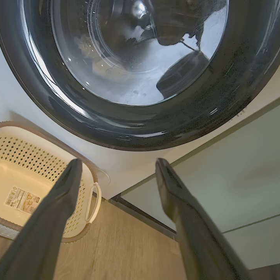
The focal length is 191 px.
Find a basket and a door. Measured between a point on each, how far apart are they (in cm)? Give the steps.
Basket: at (26, 151), depth ≈ 53.2 cm
Door: at (143, 130), depth ≈ 41.6 cm
Offset in the image plane ≈ 31.6 cm
Depth offset = 53.2 - 41.6 = 11.6 cm
Total distance = √(offset in the image plane² + depth offset²) = √(31.6² + 11.6²) = 33.7 cm
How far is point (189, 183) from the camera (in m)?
0.554
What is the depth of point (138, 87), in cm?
40.8
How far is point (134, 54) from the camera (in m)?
0.384
